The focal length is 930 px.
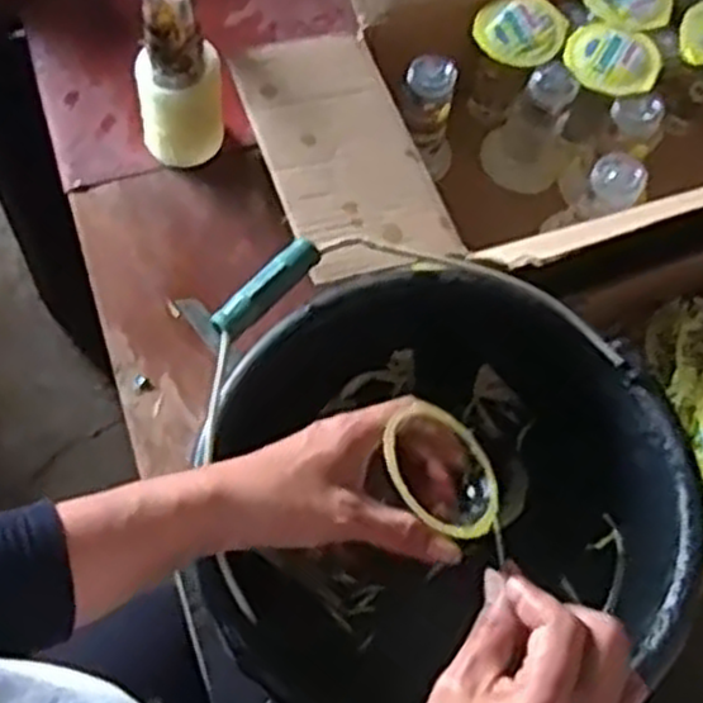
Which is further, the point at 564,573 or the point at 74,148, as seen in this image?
the point at 74,148

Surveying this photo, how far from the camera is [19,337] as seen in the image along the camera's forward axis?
1510 mm

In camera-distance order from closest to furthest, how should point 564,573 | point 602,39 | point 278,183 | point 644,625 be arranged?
point 644,625 → point 564,573 → point 278,183 → point 602,39

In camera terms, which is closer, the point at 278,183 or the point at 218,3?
the point at 278,183

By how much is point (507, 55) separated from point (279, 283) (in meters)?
0.373

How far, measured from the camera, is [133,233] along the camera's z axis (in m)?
0.831

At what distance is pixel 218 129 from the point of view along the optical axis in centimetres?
85.3

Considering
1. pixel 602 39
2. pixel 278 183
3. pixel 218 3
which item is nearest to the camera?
pixel 278 183

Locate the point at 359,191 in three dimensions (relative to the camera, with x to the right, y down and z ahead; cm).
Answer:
(0.5, -12.2, 70.7)

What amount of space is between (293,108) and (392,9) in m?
0.142

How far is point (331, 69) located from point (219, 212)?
176mm

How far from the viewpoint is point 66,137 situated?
33.91 inches

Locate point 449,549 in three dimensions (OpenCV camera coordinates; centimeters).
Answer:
(4.7, 9.8, 48.6)

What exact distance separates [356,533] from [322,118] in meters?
0.381

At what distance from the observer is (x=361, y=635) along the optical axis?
578mm

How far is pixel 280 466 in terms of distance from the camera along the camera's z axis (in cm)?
47.4

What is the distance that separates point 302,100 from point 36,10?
43.5 cm

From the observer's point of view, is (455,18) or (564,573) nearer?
(564,573)

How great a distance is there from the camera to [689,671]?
0.672 m

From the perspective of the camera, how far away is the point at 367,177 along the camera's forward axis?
715 mm

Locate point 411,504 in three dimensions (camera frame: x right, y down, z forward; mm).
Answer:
(29, 77, 487)

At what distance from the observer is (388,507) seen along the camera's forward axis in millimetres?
486

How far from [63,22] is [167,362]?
0.431 m
